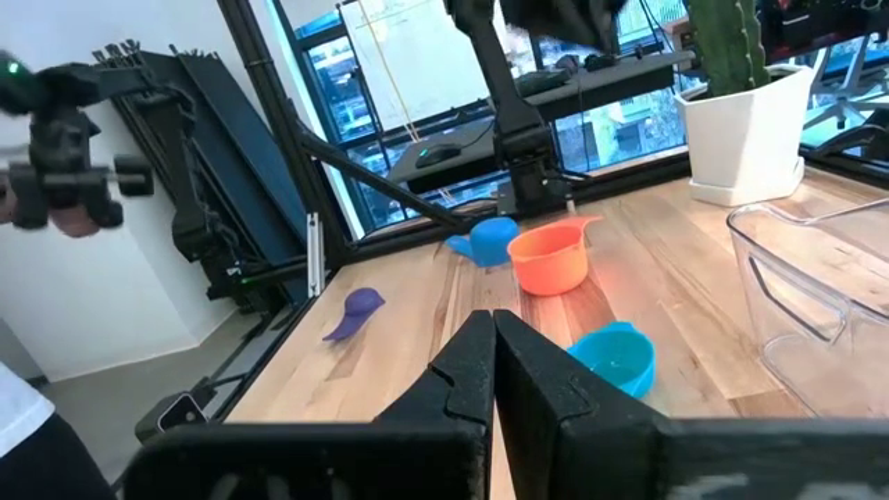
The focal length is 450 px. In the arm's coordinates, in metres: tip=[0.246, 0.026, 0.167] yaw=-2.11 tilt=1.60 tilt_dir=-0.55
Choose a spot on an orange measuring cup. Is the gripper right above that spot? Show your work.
Orange measuring cup: at (557, 268)
Where the gripper would land: below the image
Offset right in the image: about 0.064 m
Offset up in the image: about 0.352 m
Image right, in the arm's axes = (cos(yaw), sin(yaw)) = (cos(-2.11), sin(-2.11)) = (-0.513, -0.858)
Image up, in the arm's axes = (-sin(yaw), cos(yaw)) = (0.858, -0.513)
Move = offset right * image right + offset up * image up = 0.064 * (-0.513, -0.858) + 0.352 * (0.858, -0.513) = (0.269, -0.235) m
Target = tip + move = (0.246, 0.026) + (0.269, -0.235) = (0.515, -0.209) m
Length of the move = sqrt(0.269^2 + (-0.235)^2) = 0.357 m
Lined up (within 0.02 m)? 0.357 >= 0.02, so no
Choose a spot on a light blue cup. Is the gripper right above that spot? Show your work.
Light blue cup: at (616, 352)
Where the gripper would land: below the image
Offset right in the image: about 0.073 m
Offset up in the image: about 0.205 m
Image right, in the arm's axes = (cos(yaw), sin(yaw)) = (cos(-2.11), sin(-2.11)) = (-0.513, -0.858)
Image up, in the arm's axes = (-sin(yaw), cos(yaw)) = (0.858, -0.513)
Move = offset right * image right + offset up * image up = 0.073 * (-0.513, -0.858) + 0.205 * (0.858, -0.513) = (0.138, -0.168) m
Target = tip + move = (0.246, 0.026) + (0.138, -0.168) = (0.384, -0.142) m
Length of the move = sqrt(0.138^2 + (-0.168)^2) = 0.217 m
Lined up (within 0.02 m)? 0.217 >= 0.02, so no
